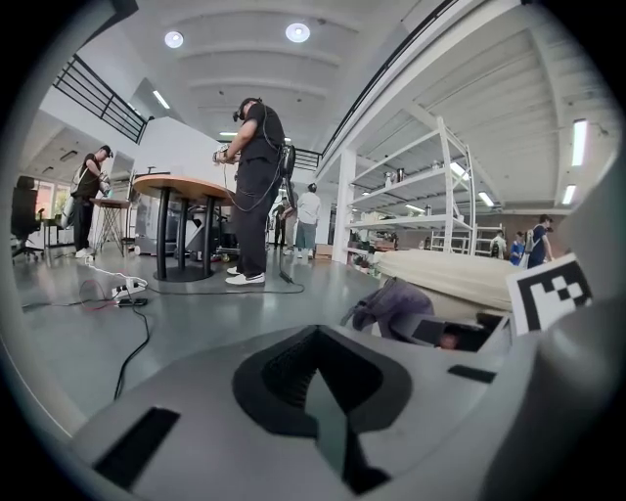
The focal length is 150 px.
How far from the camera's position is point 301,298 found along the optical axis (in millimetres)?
1003

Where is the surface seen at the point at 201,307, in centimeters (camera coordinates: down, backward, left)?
(30.3, -65.8, 61.4)

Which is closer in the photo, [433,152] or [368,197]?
[433,152]

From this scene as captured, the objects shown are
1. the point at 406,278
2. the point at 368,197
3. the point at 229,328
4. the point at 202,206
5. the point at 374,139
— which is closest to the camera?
the point at 406,278

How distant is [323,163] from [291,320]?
171.90 inches

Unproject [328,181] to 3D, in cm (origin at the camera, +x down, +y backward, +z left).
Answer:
(-232.4, -455.1, -46.3)

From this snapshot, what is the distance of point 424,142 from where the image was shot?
110.0 centimetres

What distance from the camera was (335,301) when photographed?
1010mm

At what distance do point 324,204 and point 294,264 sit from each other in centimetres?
441.0

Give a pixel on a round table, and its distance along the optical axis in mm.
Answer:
[186, 186], 800 mm

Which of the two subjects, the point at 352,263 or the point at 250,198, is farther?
the point at 352,263

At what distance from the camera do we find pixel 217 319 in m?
0.602

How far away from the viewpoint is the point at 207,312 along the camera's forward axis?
0.633 m

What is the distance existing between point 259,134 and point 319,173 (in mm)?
4003

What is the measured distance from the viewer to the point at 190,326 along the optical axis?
1.618 ft

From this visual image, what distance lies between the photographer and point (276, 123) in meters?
0.938

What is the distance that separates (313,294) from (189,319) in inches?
32.58

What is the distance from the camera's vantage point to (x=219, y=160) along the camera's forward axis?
3.284 ft

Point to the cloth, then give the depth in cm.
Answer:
(391, 305), 14.8 cm

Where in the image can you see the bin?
(460,274)
